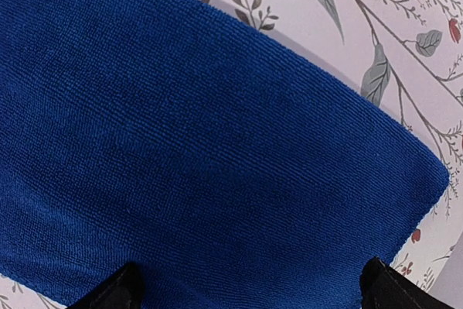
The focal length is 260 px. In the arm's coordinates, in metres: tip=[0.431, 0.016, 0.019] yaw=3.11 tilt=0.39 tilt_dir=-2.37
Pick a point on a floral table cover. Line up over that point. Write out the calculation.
Floral table cover: at (400, 29)
Where the gripper would land: (246, 266)
Error right in the image ≈ 0.086 m
Error up in the image ≈ 0.105 m
Image right, in the arm's axes = (cos(yaw), sin(yaw)) = (cos(3.11), sin(3.11)) = (-1.000, 0.032)
Image up, in the arm's axes = (-sin(yaw), cos(yaw)) = (-0.032, -1.000)
Move = error right · image right + error up · image up = 0.086 · (-1.000, 0.032) + 0.105 · (-0.032, -1.000) = (-0.089, -0.102) m
Goal = tip + move = (0.431, 0.016) + (-0.089, -0.102) = (0.342, -0.086) m
Length of the move = √((-0.089)² + (-0.102)²) = 0.135 m
Already lined up (within 0.02 m)? 0.135 ≥ 0.02, so no
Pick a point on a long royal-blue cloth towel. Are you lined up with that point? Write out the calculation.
Long royal-blue cloth towel: at (172, 143)
Where the gripper would land: (246, 266)
Error right in the image ≈ -0.024 m
Error up in the image ≈ 0.054 m
Image right, in the arm's axes = (cos(yaw), sin(yaw)) = (cos(3.11), sin(3.11)) = (-1.000, 0.032)
Image up, in the arm's axes = (-sin(yaw), cos(yaw)) = (-0.032, -1.000)
Move = error right · image right + error up · image up = -0.024 · (-1.000, 0.032) + 0.054 · (-0.032, -1.000) = (0.022, -0.055) m
Goal = tip + move = (0.431, 0.016) + (0.022, -0.055) = (0.453, -0.039) m
Length of the move = √(0.022² + (-0.055)²) = 0.059 m
Lined up (within 0.02 m)? 0.059 ≥ 0.02, so no
